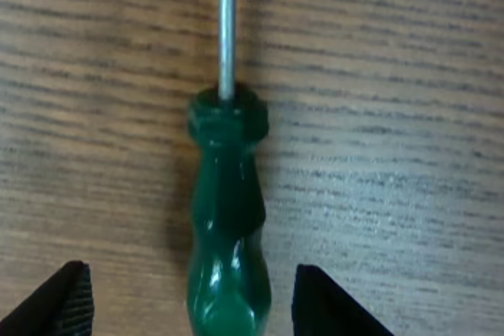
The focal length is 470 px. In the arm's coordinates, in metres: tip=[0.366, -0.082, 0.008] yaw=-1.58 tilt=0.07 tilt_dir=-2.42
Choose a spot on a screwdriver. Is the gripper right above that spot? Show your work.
Screwdriver: at (229, 300)
Spot straight below the gripper: (192, 267)
Gap right in the picture: about 0.008 m
Gap up in the picture: about -0.007 m
Picture right, in the arm's axes = (cos(yaw), sin(yaw)) = (cos(-1.58), sin(-1.58)) = (-0.009, -1.000)
Picture up, in the arm's axes = (-sin(yaw), cos(yaw)) = (1.000, -0.009)
Move = gap right * picture right + gap up * picture up = 0.008 * (-0.009, -1.000) + (-0.007) * (1.000, -0.009) = (-0.007, -0.008) m
New position = tip + move = (0.366, -0.082) + (-0.007, -0.008) = (0.359, -0.090) m
Length of the move = sqrt((-0.007)^2 + (-0.008)^2) = 0.011 m
Lined up (within 0.02 m)? 0.011 < 0.02, so yes
